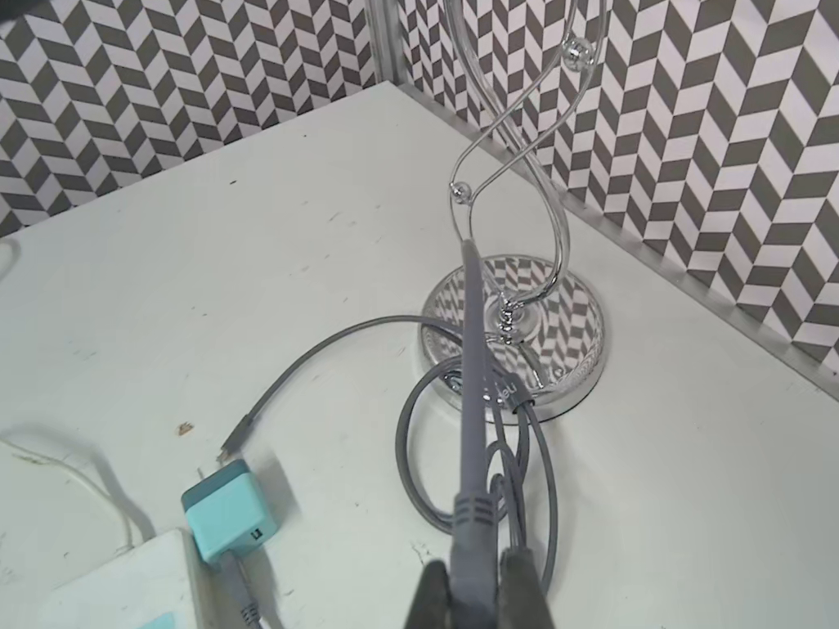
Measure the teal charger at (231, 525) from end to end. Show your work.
Physical size ≈ 5.0 cm
Opposite edges: (208, 476), (245, 554)
Apparent size = √((245 − 208)² + (554 − 476)²) = 86 px
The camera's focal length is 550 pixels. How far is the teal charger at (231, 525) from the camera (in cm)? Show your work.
Distance from the camera = focal length × physical size ÷ apparent size = 550 × 5.0 ÷ 86 = 32.0 cm
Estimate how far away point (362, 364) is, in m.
0.432
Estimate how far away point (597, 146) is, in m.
0.475
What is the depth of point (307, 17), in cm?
67.5
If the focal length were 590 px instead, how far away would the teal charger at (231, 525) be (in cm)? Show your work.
Distance from the camera = focal length × physical size ÷ apparent size = 590 × 5.0 ÷ 86 = 34.3 cm
